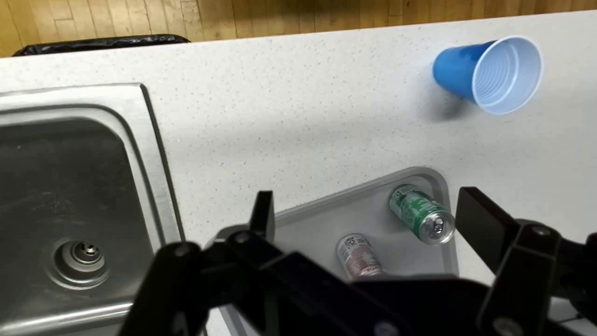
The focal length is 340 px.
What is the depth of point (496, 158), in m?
0.574
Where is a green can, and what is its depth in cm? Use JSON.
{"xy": [416, 209], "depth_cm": 47.7}
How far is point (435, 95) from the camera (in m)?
0.517
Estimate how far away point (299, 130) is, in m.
0.496
